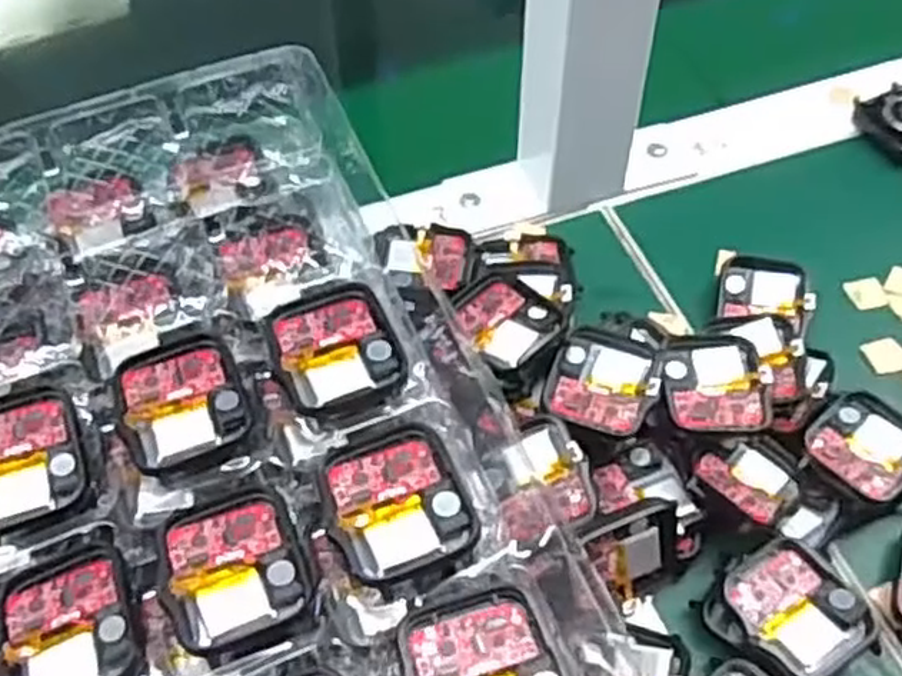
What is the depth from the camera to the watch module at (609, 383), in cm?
34.4
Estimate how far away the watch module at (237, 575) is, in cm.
25.3
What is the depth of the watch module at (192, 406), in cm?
28.3
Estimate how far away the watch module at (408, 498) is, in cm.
25.8
